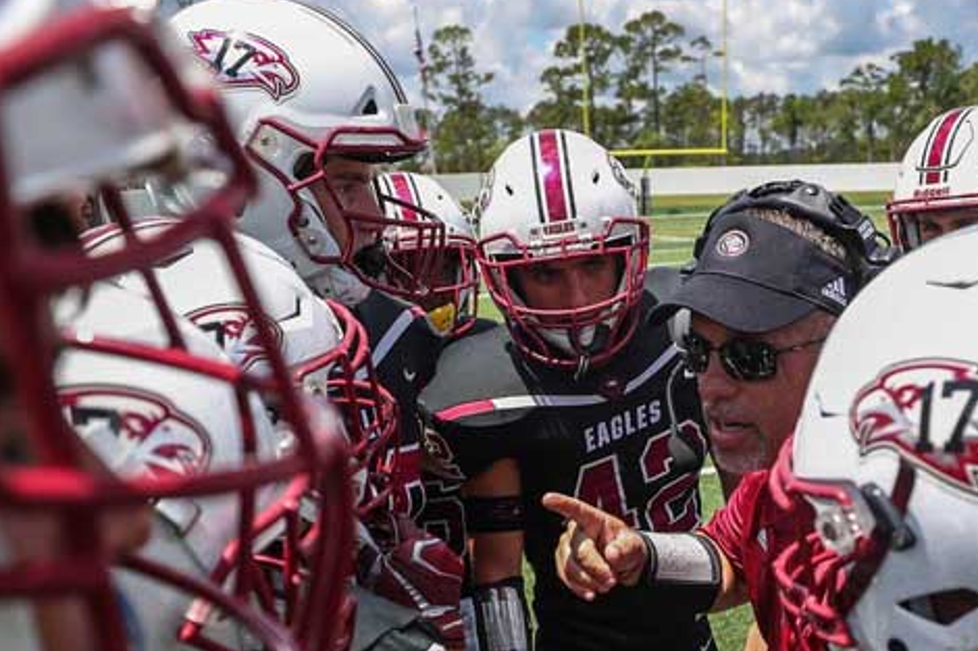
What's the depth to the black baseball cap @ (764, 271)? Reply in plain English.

Along the camera's viewing axis, the black baseball cap @ (764, 271) is 1.429 meters out.

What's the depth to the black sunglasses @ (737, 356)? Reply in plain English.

Along the camera's viewing axis, the black sunglasses @ (737, 356) is 1.438 meters out.

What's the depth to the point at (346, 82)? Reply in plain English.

Along the camera's viewing axis, the point at (346, 82) is 1.655 meters out.

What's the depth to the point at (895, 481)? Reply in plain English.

Along the camera's viewing axis, the point at (895, 481) is 0.839 meters out.

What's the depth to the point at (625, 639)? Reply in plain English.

Along the camera's viewing axis, the point at (625, 639) is 1.630 meters out.

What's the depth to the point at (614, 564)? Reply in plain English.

Along the camera's viewing axis, the point at (614, 564) is 1.345 meters out.

